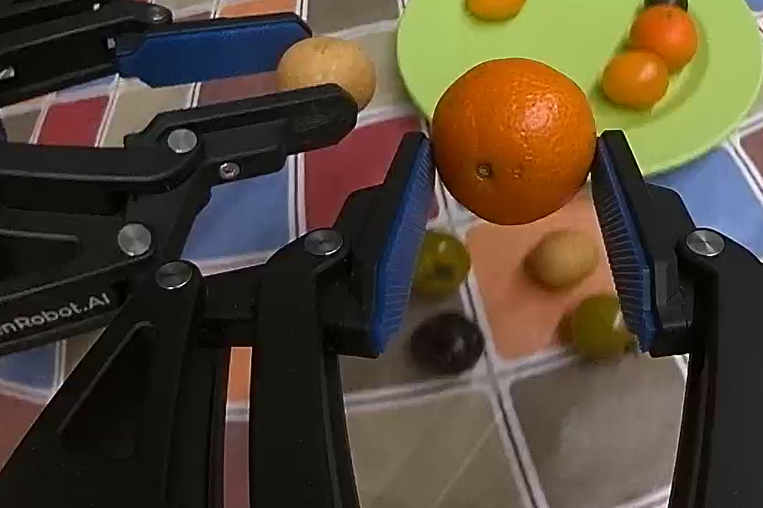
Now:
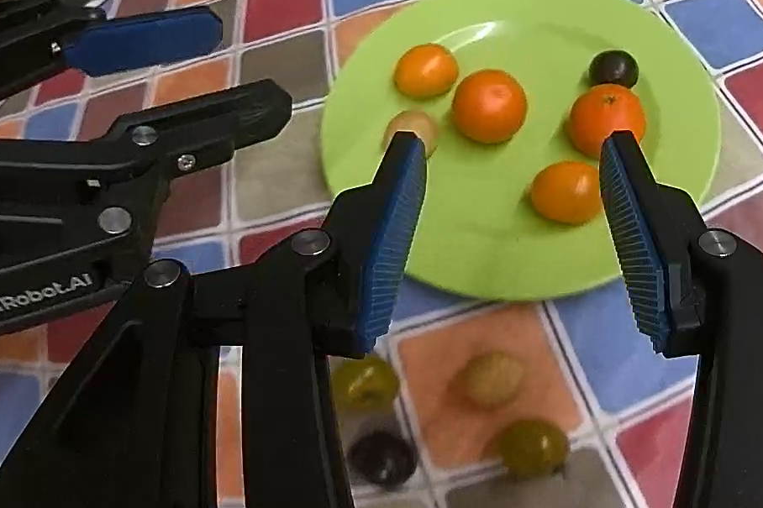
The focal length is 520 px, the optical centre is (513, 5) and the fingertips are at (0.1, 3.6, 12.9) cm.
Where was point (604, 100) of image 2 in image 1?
[662, 14]
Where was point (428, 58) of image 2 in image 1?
out of view
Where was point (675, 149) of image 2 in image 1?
[724, 66]
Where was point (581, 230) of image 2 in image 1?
[648, 113]
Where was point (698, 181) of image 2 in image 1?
[743, 98]
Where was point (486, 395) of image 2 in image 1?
[557, 274]
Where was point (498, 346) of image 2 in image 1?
[571, 224]
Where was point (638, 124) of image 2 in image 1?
[692, 38]
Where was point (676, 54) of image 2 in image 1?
out of view
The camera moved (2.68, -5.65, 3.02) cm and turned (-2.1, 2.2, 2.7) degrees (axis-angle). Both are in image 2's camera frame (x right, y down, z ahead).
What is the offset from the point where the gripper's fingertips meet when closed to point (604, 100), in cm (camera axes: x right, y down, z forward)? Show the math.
Same point in image 1: (662, 14)
Lens distortion: small
With the camera's turn undone = (662, 14) rotated by (2.1, -2.2, -2.7) degrees = (640, -12)
Parallax in y = -12 − 100 = -112 px
Pixels from centre = -12 − 5 = -17 px
Depth = (focal length × move down − pixels from centre × move ahead) ÷ parallax = (520 × (-5.65) − (-17) × 3.02) ÷ (-112) = (-2938 − (-51.34)) ÷ (-112) = -2886.66 ÷ (-112) = 25.8 cm
Right of the camera = (x − centre x) × depth ÷ focal length = (604 − 513) × 25.8 ÷ 520 = 4.5 cm
Down from the camera = (y − centre y) × depth ÷ focal length = (100 − 5) × 25.8 ÷ 520 = 4.7 cm
Offset = (right, down, depth) − fingertips = (4.5, 4.7, 25.8) − (0.1, 3.6, 12.9) = (4.4, 1.1, 12.9) cm
Between the fingers? no
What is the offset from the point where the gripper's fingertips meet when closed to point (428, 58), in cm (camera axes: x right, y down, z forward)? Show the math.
Same point in image 1: out of view, so can't triangulate
Depth by eye ≈ 29.2 cm
Right of the camera = (x − centre x) × depth ÷ focal length = (428 − 513) × 29.2 ÷ 520 = -4.8 cm
Down from the camera = (y − centre y) × depth ÷ focal length = (58 − 5) × 29.2 ÷ 520 = 3.0 cm
Offset = (right, down, depth) − fingertips = (-4.8, 3.0, 29.2) − (0.1, 3.6, 12.9) = (-4.9, -0.6, 16.3) cm
Between the fingers? no
